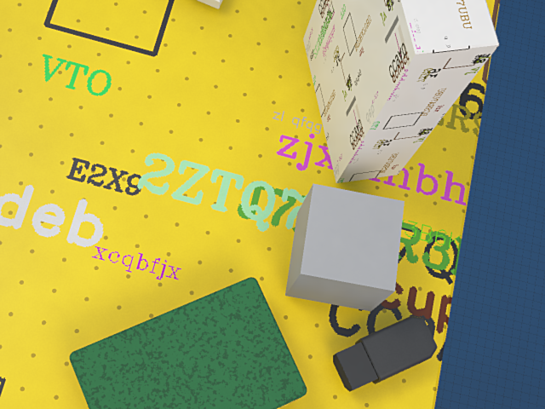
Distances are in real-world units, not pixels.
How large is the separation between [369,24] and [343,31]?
4.2cm

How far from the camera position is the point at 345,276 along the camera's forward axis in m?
0.450

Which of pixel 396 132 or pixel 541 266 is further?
pixel 541 266

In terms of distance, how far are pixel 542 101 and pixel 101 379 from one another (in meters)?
1.219

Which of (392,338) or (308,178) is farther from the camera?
(308,178)

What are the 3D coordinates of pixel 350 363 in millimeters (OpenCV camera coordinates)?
(41, 84, 470)

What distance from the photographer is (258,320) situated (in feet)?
1.506

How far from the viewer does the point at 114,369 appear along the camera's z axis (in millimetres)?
441

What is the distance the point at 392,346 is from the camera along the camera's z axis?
47.5cm

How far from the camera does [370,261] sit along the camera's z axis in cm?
45.4

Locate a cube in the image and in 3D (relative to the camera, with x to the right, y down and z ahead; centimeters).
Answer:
[345,248], at (3.7, 2.2, 45.5)

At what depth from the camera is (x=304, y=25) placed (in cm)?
55.0

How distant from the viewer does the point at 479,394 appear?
132.4cm

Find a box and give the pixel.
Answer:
[391,75]

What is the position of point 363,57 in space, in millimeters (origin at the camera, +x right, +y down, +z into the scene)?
(44, -72, 438)

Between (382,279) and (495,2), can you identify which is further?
(495,2)

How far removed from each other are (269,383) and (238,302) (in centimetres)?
4.4

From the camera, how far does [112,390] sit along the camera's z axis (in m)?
0.438

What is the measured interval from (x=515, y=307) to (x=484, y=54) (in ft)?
3.460
